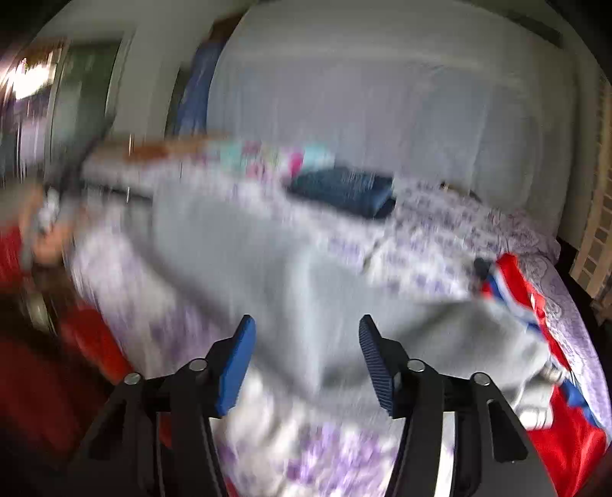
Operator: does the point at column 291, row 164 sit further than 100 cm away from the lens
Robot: No
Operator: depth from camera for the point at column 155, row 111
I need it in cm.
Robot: 136.9 cm
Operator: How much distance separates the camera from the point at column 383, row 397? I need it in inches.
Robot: 2.8 in
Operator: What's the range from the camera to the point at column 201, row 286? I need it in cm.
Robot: 21.5 cm
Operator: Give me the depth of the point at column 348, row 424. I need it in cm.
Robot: 13.2 cm
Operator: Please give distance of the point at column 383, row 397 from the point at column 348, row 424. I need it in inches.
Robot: 3.4 in
